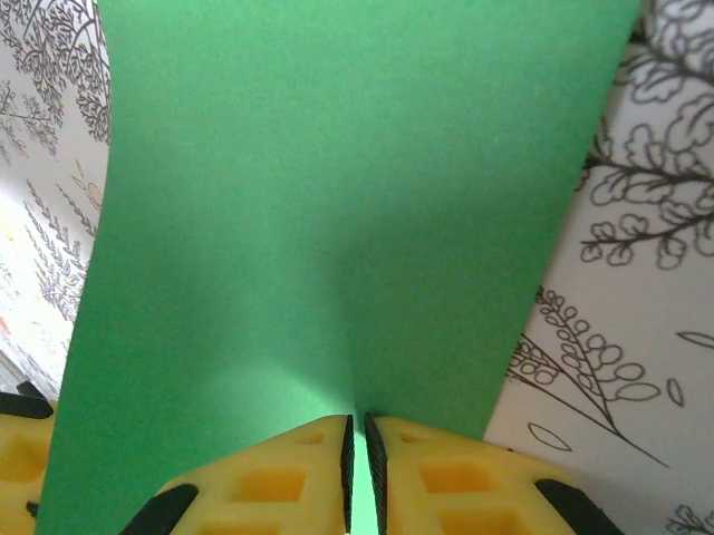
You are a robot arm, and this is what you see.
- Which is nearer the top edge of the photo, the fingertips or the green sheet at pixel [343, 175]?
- The green sheet at pixel [343, 175]
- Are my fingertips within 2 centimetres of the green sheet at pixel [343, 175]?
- No
